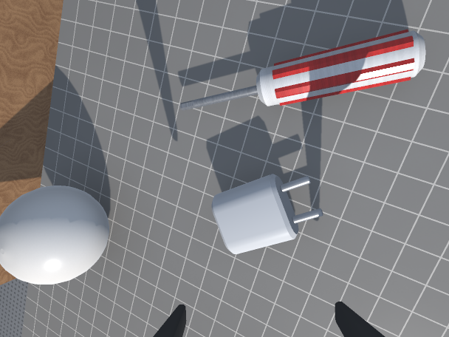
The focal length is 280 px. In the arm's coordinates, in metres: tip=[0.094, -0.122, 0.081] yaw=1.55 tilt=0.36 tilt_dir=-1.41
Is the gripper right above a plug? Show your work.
Plug: pixel (258, 214)
Going straight down, the gripper lands at: (276, 277)
Gap right in the picture ≈ -0.004 m
Gap up in the picture ≈ 0.047 m
Picture right, in the arm's axes = (cos(yaw), sin(yaw)) = (cos(1.55), sin(1.55)) = (0.021, 1.000)
Picture up, in the arm's axes = (-sin(yaw), cos(yaw)) = (-1.000, 0.021)
Move = gap right × picture right + gap up × picture up = -0.004 × (0.021, 1.000) + 0.047 × (-1.000, 0.021) = (-0.047, -0.003) m
Goal = tip + move = (0.094, -0.122) + (-0.047, -0.003) = (0.047, -0.125) m
Distance to move = √((-0.047)² + (-0.003)²) = 0.047 m
Lined up (within 0.02 m)? 0.047 ≥ 0.02, so no
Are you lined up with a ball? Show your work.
Ball: pixel (51, 235)
Going straight down, the gripper lands at: (276, 277)
Gap right in the picture ≈ -0.125 m
Gap up in the picture ≈ 0.034 m
Picture right, in the arm's axes = (cos(yaw), sin(yaw)) = (cos(1.55), sin(1.55)) = (0.021, 1.000)
Picture up, in the arm's axes = (-sin(yaw), cos(yaw)) = (-1.000, 0.021)
Move = gap right × picture right + gap up × picture up = -0.125 × (0.021, 1.000) + 0.034 × (-1.000, 0.021) = (-0.037, -0.124) m
Goal = tip + move = (0.094, -0.122) + (-0.037, -0.124) = (0.057, -0.246) m
Distance to move = √((-0.037)² + (-0.124)²) = 0.129 m
Lined up (within 0.02 m)? 0.129 ≥ 0.02, so no
